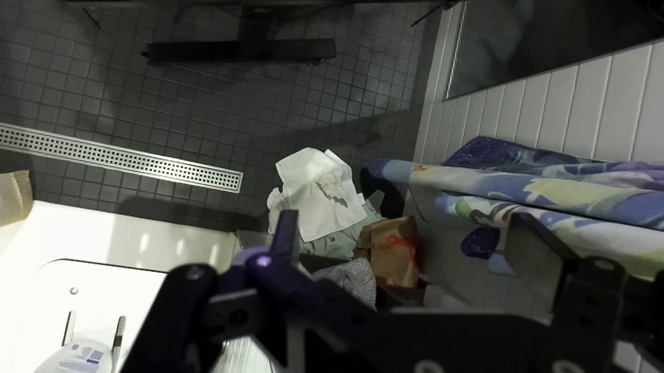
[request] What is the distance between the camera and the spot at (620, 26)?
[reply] About 83.3 cm.
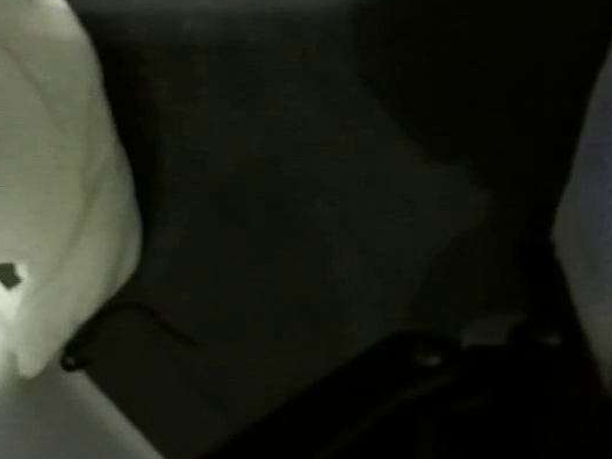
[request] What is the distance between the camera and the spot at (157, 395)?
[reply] About 21.0 cm.
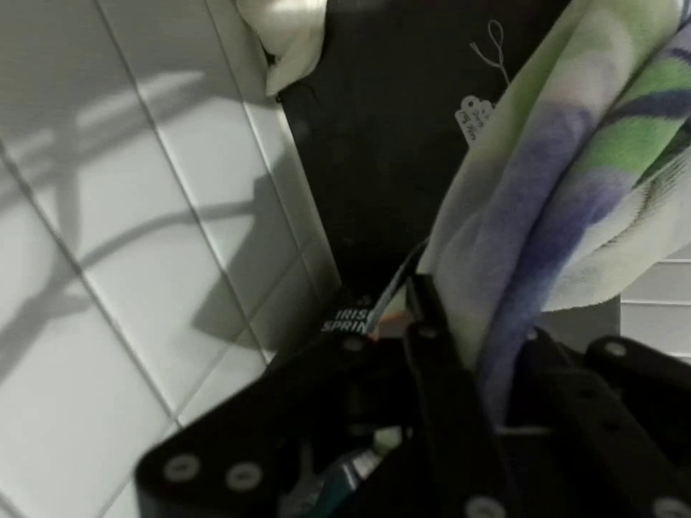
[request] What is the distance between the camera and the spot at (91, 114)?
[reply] About 25.1 cm.
